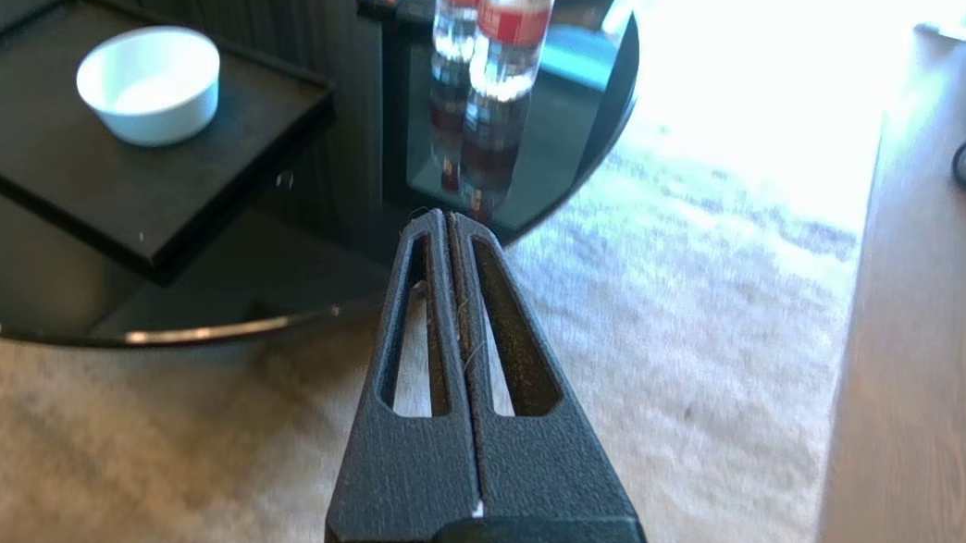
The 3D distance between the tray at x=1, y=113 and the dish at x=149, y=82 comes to 13.3cm.
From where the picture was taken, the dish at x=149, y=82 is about 56.5cm away.
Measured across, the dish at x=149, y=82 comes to 12.2cm.
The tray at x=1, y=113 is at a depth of 54.2cm.
